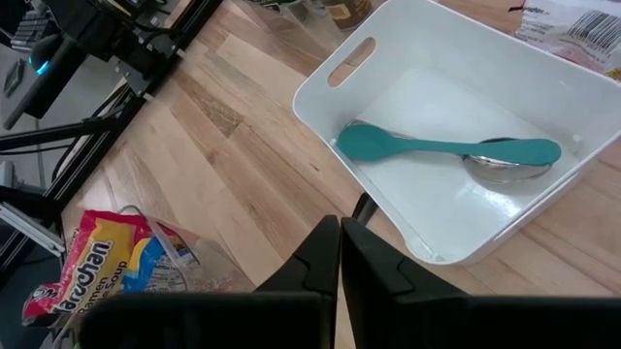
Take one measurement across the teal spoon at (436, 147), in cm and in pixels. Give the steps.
Real span ≈ 17.9 cm
Endpoints: (338, 140), (560, 156)
Span in the image = √((560 - 338)² + (156 - 140)²) = 223 px
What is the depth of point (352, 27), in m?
0.391
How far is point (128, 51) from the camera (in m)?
0.575
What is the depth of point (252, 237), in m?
0.357
